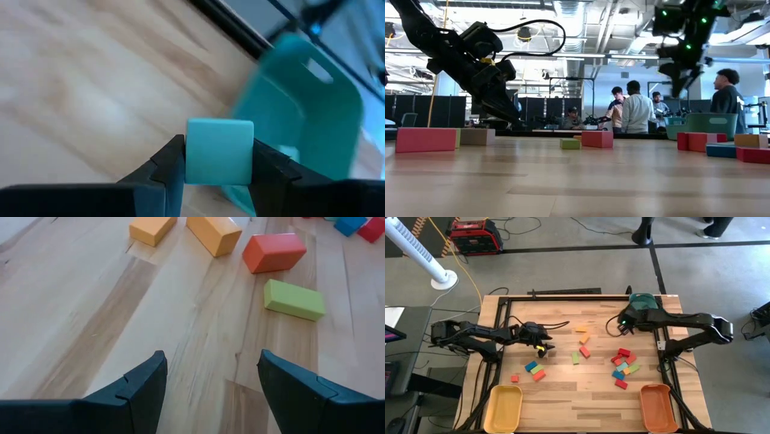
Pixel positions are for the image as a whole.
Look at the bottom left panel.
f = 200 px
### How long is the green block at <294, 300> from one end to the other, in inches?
~2.5 in.

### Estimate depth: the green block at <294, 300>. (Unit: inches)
~7.7 in.

